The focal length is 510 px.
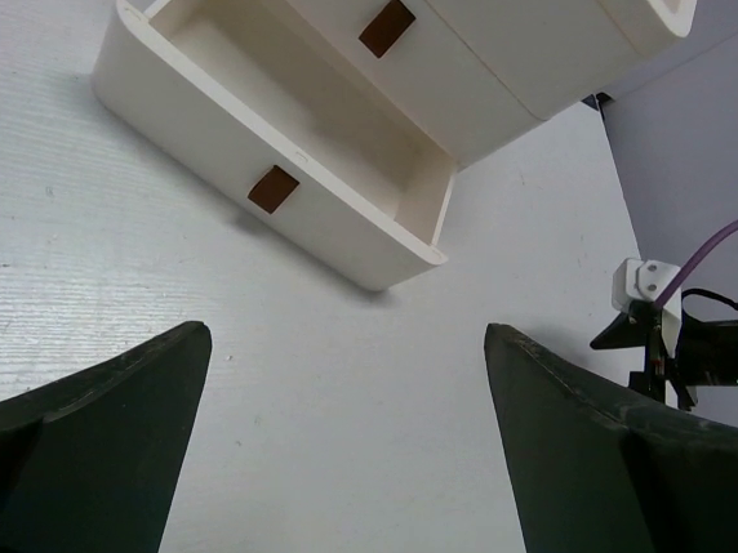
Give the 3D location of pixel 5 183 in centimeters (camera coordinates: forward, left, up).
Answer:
(28.4, 20.8, 5.3)

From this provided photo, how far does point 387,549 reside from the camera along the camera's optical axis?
36.4 centimetres

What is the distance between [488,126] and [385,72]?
0.290 feet

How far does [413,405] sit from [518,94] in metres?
0.252

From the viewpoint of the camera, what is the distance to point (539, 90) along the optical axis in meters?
0.351

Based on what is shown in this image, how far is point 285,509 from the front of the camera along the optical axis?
0.327 meters

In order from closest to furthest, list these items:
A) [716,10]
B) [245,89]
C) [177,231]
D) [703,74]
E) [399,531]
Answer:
[177,231]
[399,531]
[245,89]
[716,10]
[703,74]

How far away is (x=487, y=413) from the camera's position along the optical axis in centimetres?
46.9

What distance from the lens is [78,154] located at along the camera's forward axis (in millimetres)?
314

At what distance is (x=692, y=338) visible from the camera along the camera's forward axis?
1.458 feet

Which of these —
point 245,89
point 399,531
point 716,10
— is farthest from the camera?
point 716,10

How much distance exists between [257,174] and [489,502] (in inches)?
13.18

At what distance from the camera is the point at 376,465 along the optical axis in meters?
0.379

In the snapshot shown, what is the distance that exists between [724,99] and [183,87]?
0.819 meters

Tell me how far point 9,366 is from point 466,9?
33.7 centimetres

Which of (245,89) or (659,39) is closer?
(659,39)

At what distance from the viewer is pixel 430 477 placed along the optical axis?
40.7 cm

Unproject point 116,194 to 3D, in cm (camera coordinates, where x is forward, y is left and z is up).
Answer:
(32.1, 16.2, 5.3)

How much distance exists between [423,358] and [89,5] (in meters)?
0.368

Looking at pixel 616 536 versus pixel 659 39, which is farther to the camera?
pixel 659 39

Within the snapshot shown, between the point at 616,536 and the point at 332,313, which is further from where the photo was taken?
the point at 332,313

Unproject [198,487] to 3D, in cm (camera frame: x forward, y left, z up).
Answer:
(29.9, 10.2, -12.6)

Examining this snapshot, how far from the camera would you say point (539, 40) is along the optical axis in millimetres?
322
